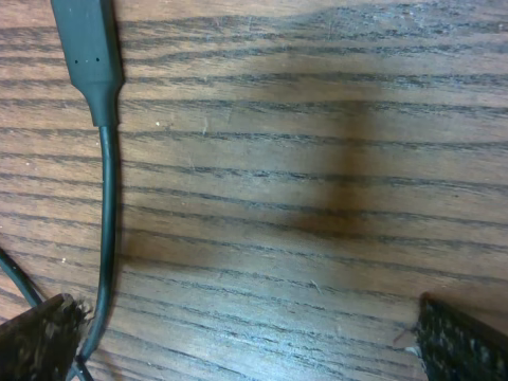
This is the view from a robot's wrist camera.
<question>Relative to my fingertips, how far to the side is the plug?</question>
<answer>Left by 46 mm.</answer>
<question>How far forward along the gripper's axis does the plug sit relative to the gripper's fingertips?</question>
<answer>28 mm.</answer>
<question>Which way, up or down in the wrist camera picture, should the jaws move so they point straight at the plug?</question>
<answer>Up.</answer>
